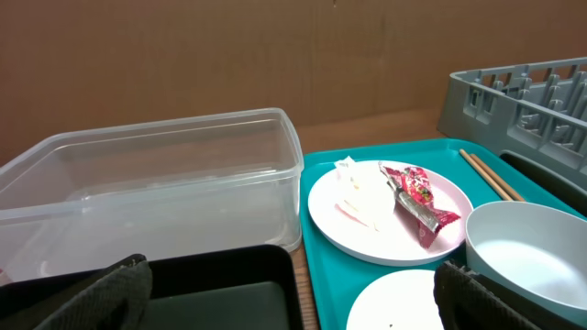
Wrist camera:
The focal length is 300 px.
[request] What's the fingertip-to-target distance if the target is the bowl near (526, 237)? Roughly is fine. Write numbers in words.
[reply] Thirty-one centimetres
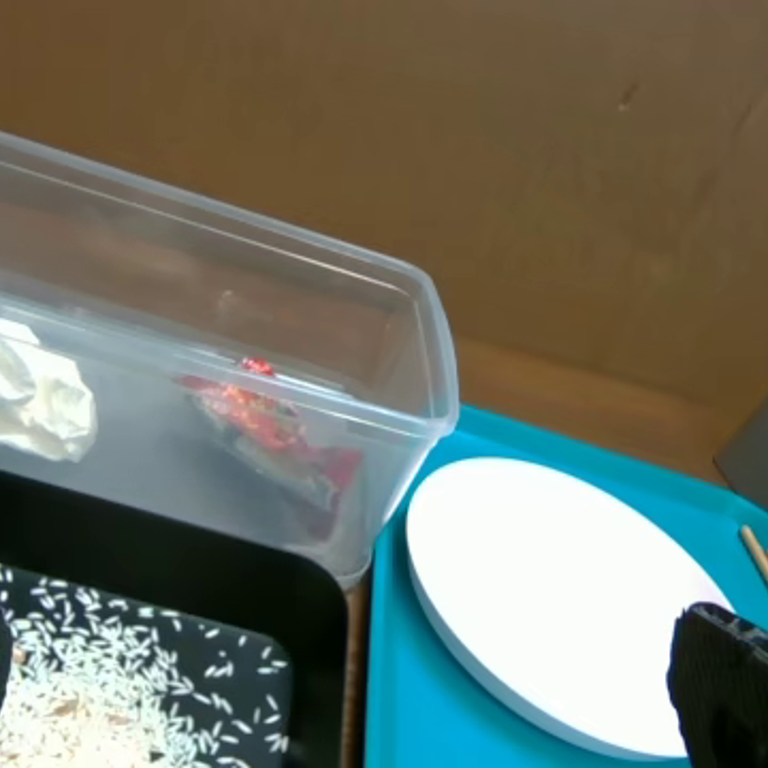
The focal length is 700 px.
[request] What's the fingertip-to-target distance if the target is the white tissue near (7, 393)? Roughly is fine. Write numbers in words.
[reply] Twenty-two centimetres
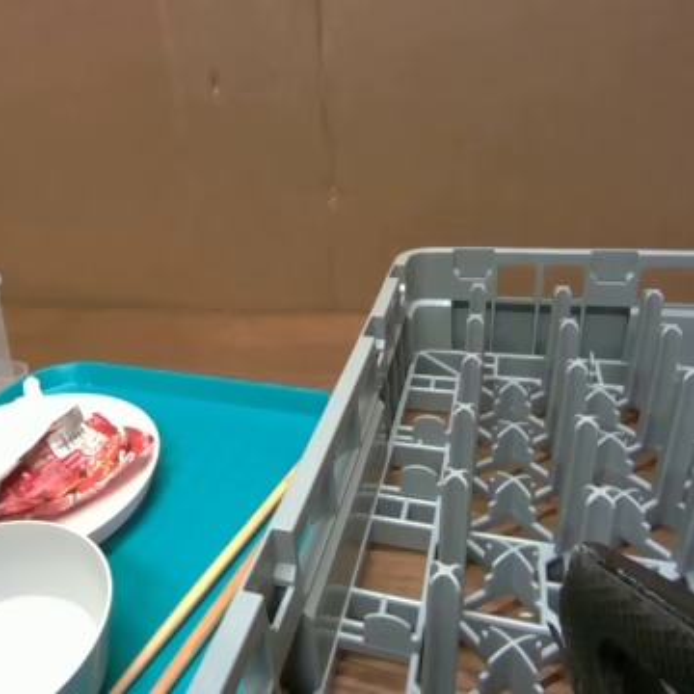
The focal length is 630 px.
[request] What's the fingertip-to-target distance if the target is the bowl near (31, 646)? Roughly is fine. Write numbers in words.
[reply] Twenty-five centimetres
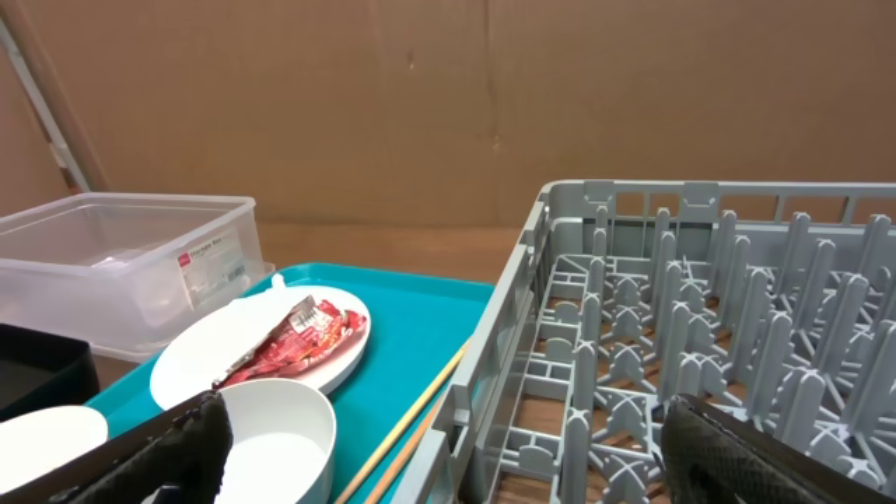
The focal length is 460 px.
[request] What's the fingertip-to-target distance if the target is the chopstick near (371, 466)? Roughly is fine. Write numbers in words.
[reply] Twenty-three centimetres
